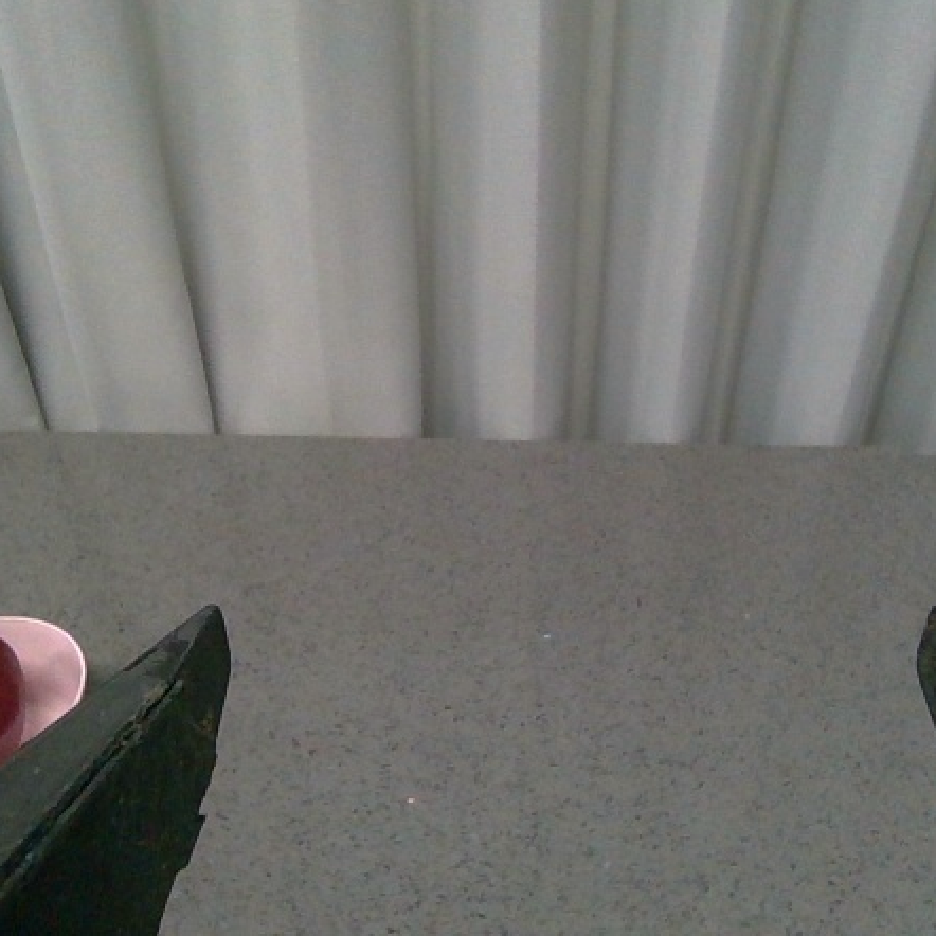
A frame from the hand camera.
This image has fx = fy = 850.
How far is it from the fingertips to the bowl located at (47, 651), in m? Tell me briefly.
Close to 0.424 m.
